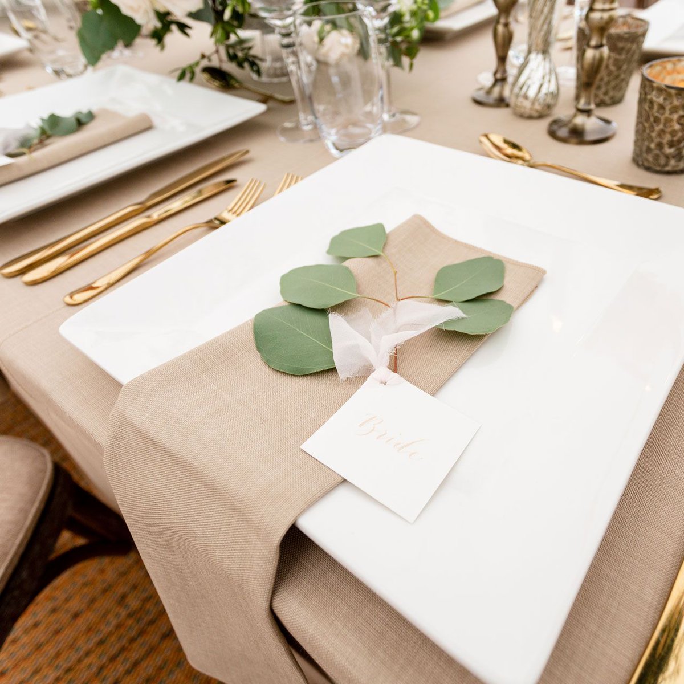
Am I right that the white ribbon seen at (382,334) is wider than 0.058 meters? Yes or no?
No
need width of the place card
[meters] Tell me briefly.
Roughly 0.06 meters.
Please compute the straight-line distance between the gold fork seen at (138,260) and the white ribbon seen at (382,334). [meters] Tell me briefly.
It comes to 0.20 meters.
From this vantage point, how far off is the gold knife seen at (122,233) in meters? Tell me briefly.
Around 0.52 meters.
